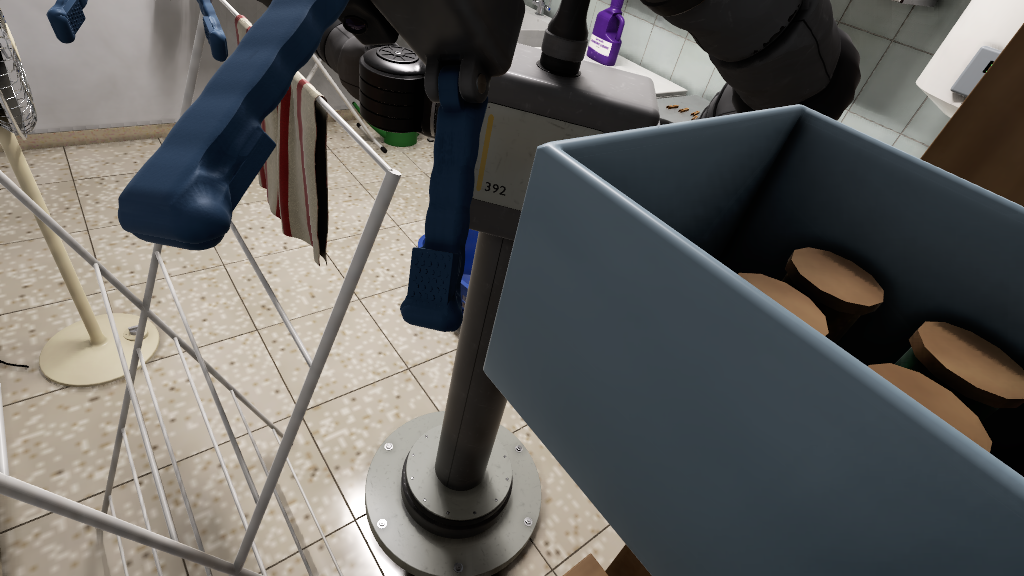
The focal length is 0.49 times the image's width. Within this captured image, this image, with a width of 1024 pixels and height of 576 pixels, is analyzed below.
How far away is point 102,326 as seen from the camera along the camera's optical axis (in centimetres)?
178.2

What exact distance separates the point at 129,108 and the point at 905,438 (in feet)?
11.208

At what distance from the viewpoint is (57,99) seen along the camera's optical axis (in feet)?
8.070

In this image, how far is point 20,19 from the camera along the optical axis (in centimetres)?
222.3

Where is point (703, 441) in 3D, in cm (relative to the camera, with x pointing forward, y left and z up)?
(10.4, -3.9, -3.1)

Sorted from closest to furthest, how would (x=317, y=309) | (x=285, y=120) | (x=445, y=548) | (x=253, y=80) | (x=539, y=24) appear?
(x=253, y=80) < (x=285, y=120) < (x=445, y=548) < (x=317, y=309) < (x=539, y=24)

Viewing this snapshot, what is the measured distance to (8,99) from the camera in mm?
1180

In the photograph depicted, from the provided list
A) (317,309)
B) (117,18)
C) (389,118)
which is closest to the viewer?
(389,118)

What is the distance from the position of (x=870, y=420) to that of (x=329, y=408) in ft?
6.046

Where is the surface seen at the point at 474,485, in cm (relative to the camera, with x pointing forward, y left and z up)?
(147.7, 10.8, -56.6)

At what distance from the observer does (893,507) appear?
0.257ft

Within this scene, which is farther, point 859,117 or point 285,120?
point 859,117

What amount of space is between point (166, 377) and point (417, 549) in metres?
1.030

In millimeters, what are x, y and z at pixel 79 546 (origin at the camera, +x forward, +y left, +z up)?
(1306, 1097, -656)

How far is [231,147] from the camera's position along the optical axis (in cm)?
14.5

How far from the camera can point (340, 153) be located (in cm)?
306.6

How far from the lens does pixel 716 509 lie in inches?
4.18

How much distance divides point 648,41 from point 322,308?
203.5 cm

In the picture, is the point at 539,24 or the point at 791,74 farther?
the point at 539,24

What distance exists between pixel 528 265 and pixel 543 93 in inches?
25.46

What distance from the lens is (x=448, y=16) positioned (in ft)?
0.726

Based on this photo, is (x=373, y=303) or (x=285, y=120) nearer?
(x=285, y=120)

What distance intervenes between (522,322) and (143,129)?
3364 millimetres
